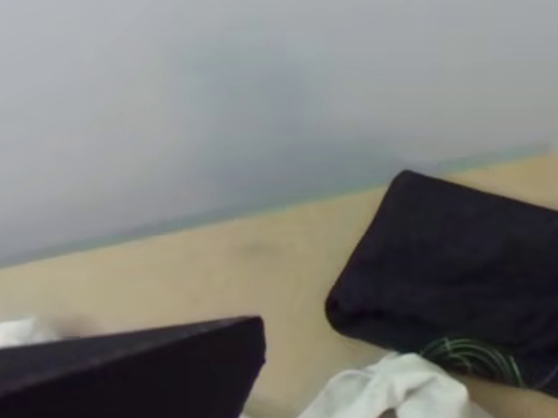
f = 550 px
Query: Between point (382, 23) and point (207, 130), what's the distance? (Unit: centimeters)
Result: Looks like 17.2 centimeters.
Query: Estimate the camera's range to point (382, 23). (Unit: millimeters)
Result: 431 millimeters.
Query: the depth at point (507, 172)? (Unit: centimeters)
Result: Looks like 44.3 centimeters.
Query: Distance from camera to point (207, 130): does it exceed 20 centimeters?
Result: Yes
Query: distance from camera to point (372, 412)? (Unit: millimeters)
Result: The depth is 266 millimeters.
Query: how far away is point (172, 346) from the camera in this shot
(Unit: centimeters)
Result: Close to 8.0 centimeters.
